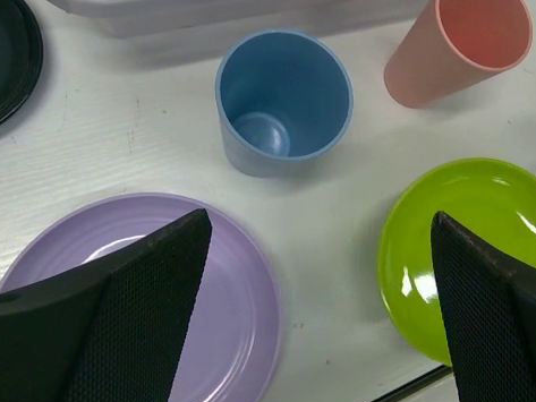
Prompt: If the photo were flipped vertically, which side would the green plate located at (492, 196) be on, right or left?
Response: right

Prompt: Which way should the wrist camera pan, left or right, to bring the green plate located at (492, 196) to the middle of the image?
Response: right

